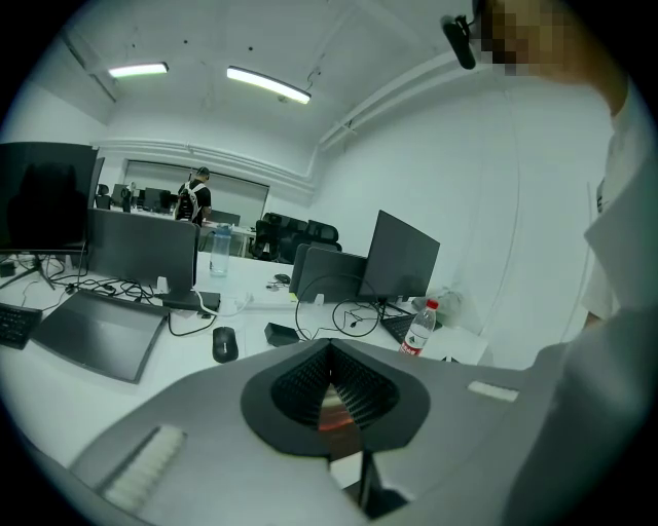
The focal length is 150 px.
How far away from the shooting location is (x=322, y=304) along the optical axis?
2.236 ft

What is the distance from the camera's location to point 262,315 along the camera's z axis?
49.4 cm

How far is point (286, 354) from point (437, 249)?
1056 millimetres

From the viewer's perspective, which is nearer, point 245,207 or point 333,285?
point 333,285

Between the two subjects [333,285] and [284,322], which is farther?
[333,285]

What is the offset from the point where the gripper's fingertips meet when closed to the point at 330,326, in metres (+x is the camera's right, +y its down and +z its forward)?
(0.001, 0.183, 0.441)

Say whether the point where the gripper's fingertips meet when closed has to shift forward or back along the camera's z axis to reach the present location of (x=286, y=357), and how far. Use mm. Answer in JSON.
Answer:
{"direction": "back", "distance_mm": 30}

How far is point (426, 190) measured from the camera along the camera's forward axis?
1.196 metres

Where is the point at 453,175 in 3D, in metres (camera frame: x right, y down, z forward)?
(1.033, -0.721, 0.965)

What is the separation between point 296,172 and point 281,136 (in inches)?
33.67

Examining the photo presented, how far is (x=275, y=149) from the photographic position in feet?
8.325

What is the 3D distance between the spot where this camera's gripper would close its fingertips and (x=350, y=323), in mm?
531

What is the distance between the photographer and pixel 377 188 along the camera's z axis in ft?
5.742

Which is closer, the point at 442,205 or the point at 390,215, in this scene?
the point at 390,215

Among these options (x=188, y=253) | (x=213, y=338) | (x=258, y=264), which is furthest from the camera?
(x=258, y=264)

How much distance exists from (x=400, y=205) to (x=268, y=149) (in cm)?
268.8

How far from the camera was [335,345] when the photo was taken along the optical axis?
0.097m

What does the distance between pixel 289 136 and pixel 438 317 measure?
3656 millimetres

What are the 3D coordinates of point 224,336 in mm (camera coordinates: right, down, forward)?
(-251, 179, 314)

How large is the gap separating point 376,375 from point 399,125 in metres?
2.485

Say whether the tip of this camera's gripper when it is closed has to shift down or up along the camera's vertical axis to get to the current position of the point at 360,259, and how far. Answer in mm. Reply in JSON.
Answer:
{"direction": "up", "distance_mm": 68}

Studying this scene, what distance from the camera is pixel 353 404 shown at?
0.075 metres

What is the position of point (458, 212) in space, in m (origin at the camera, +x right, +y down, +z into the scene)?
(0.982, -0.384, 0.941)

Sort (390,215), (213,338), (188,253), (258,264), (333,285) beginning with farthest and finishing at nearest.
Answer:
1. (258,264)
2. (333,285)
3. (390,215)
4. (188,253)
5. (213,338)

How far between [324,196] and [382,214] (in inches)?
106.88

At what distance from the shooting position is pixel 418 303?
90.0 centimetres

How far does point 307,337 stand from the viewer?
454 mm
